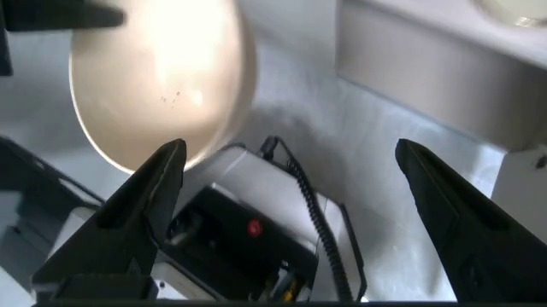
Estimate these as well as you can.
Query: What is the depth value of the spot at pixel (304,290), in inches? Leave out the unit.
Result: 19.8
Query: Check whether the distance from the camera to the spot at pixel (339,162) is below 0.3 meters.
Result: No.
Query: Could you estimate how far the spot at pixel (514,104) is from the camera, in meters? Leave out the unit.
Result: 0.530
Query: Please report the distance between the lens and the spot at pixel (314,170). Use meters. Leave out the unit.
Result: 0.742
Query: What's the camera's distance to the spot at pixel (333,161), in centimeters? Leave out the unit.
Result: 72.9
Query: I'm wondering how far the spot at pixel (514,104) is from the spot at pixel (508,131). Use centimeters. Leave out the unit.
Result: 5.2
